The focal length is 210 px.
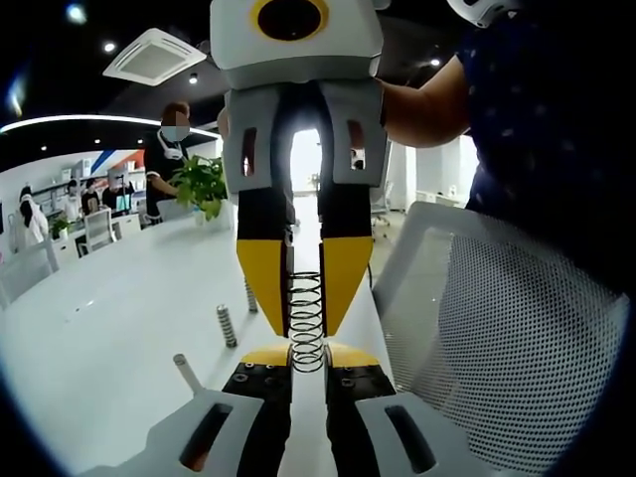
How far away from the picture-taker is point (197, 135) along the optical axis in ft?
14.315

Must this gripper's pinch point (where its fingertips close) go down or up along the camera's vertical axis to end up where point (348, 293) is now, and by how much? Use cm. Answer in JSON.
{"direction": "up", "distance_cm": 3.9}

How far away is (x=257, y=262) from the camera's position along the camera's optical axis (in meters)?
0.086

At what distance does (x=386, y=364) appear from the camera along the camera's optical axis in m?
0.197

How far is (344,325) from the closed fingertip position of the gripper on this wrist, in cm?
16.4

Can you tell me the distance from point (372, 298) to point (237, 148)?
0.303 metres

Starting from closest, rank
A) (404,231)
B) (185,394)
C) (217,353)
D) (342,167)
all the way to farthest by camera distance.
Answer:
(342,167) → (185,394) → (217,353) → (404,231)

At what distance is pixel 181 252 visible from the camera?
22.48 inches

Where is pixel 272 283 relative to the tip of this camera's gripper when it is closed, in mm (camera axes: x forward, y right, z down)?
(-29, -21, -43)

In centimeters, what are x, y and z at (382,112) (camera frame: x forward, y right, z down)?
(8.9, 3.4, -6.9)

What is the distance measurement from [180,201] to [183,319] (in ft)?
2.200

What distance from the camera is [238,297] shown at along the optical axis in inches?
13.19

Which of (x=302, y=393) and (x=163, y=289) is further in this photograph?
(x=163, y=289)

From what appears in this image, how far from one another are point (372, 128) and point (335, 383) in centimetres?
11.1

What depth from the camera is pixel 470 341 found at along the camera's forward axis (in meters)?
0.144

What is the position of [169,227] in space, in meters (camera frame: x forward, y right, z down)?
(0.991, -0.828, -0.110)

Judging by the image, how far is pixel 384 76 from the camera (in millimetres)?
2857

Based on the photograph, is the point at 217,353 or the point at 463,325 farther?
the point at 217,353

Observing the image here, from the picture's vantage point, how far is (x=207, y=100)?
125.96 inches

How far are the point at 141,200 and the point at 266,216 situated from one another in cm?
485.4

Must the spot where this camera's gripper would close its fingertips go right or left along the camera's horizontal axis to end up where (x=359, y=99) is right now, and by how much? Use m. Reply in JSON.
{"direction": "right", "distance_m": 0.019}

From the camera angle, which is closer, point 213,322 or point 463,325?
point 463,325

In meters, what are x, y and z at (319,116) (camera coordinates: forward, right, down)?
(0.098, 0.002, -0.069)

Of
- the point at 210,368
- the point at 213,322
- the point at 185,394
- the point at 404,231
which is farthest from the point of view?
the point at 404,231

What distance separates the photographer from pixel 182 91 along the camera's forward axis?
2.531m

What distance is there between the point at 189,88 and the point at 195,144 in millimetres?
2160

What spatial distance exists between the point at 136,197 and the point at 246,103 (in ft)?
15.741
